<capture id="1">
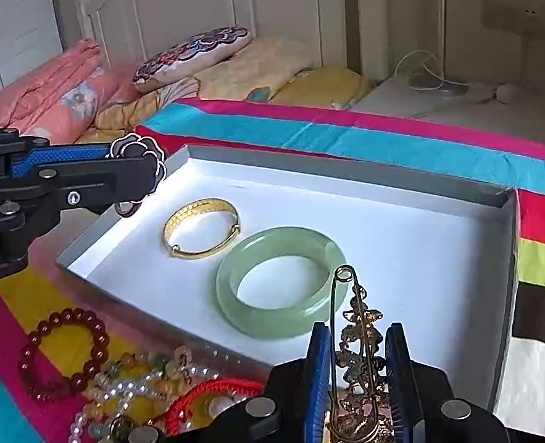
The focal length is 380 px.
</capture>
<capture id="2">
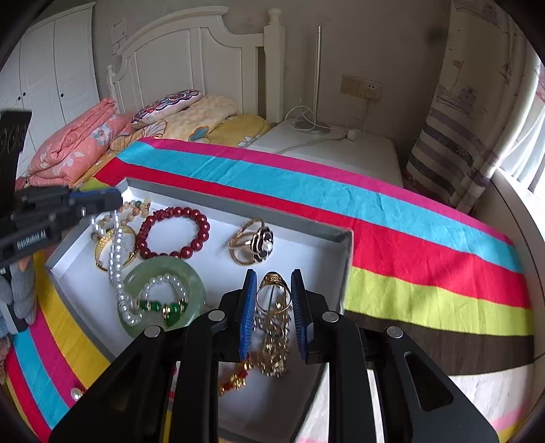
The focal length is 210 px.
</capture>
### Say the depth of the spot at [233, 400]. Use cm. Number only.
10.1

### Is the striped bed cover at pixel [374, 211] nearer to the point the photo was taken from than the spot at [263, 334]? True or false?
false

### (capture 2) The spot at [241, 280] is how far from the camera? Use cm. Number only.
16.8

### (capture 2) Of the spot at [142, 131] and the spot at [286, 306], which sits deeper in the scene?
spot at [142, 131]

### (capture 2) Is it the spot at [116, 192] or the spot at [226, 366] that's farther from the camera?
spot at [116, 192]

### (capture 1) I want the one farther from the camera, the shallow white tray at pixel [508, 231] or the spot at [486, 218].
spot at [486, 218]

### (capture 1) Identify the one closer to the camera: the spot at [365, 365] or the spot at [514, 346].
spot at [365, 365]

